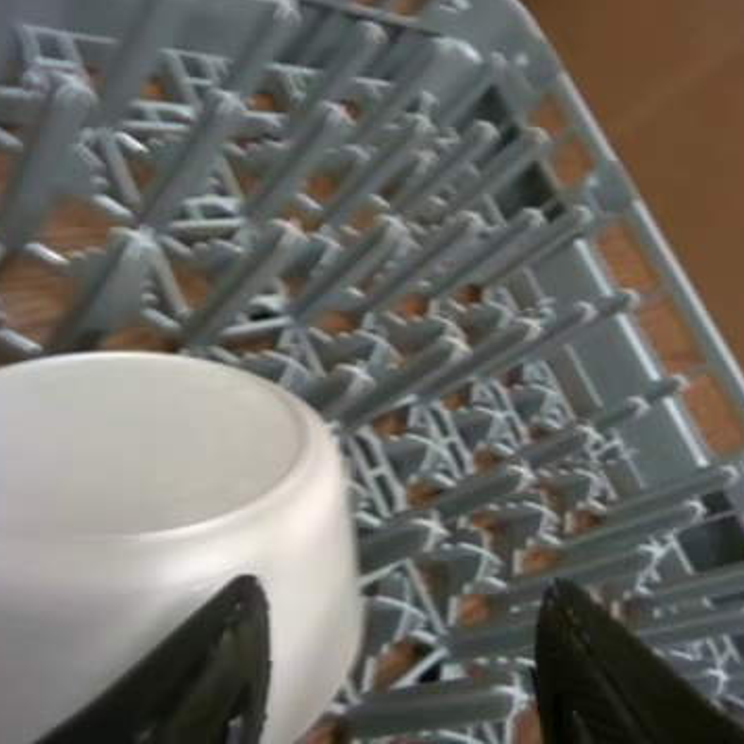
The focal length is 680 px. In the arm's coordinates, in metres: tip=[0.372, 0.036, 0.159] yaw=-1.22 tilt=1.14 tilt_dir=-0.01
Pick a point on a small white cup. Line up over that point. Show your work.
Small white cup: at (107, 480)
Going straight down, the gripper lands at: (84, 714)
Error right in the image ≈ -0.029 m (measured parallel to the ground, though from here the point appears right of the landing spot)
Error up in the image ≈ 0.034 m
Image right, in the arm's axes = (cos(yaw), sin(yaw)) = (cos(-1.22), sin(-1.22)) = (0.344, -0.939)
Image up, in the arm's axes = (-sin(yaw), cos(yaw)) = (0.939, 0.344)
Move = error right × image right + error up × image up = -0.029 × (0.344, -0.939) + 0.034 × (0.939, 0.344) = (0.022, 0.039) m
Target = tip + move = (0.372, 0.036) + (0.022, 0.039) = (0.394, 0.075) m
Distance to move = √(0.022² + 0.039²) = 0.045 m
Lined up before the move (within 0.02 m)? 0.045 ≥ 0.02, so no
